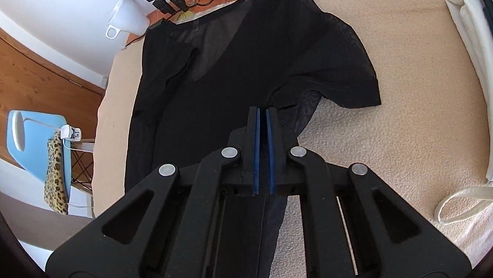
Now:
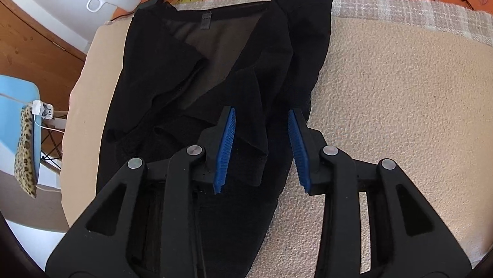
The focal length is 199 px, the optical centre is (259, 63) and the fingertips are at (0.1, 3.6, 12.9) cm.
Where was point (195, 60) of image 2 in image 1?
[190, 50]
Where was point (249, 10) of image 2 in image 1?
[222, 11]
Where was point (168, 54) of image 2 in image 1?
[175, 53]
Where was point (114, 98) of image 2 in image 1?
[137, 96]
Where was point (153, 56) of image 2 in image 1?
[165, 58]
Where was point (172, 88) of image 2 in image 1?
[179, 72]
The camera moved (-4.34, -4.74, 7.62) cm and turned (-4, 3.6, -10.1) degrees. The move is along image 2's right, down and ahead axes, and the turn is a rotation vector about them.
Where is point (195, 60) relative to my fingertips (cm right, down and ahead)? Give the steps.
In image 1: (190, 50)
Lens distortion: small
With the camera's turn undone = (190, 50) rotated by (4, -3.6, 10.1) degrees = (180, 22)
Disparity in y = 22 − 60 = -38 px
Pixels from centre = 22 − 63 = -41 px
Depth = (focal length × move down − pixels from centre × move ahead) / disparity = (199 × (-4.74) − (-41) × 7.62) / (-38) = (-943.26 − (-312.42)) / (-38) = -630.84 / (-38) = 16.6 cm
Right of the camera ≈ -5.5 cm
Down from the camera ≈ -0.2 cm
From the fingertips = (right, down, depth) − fingertips = (-5.5, -0.2, 16.6) − (0.1, 3.6, 12.9) = (-5.6, -3.8, 3.7) cm
Between the fingers? no
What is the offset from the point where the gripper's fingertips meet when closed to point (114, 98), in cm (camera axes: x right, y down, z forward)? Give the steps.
In image 1: (137, 96)
Lens distortion: too large to triangulate
Depth ≈ 19.6 cm
Right of the camera ≈ -17.9 cm
Down from the camera ≈ 4.3 cm
From the fingertips = (right, down, depth) − fingertips = (-17.9, 4.3, 19.6) − (0.1, 3.6, 12.9) = (-18.0, 0.7, 6.7) cm
Between the fingers? no
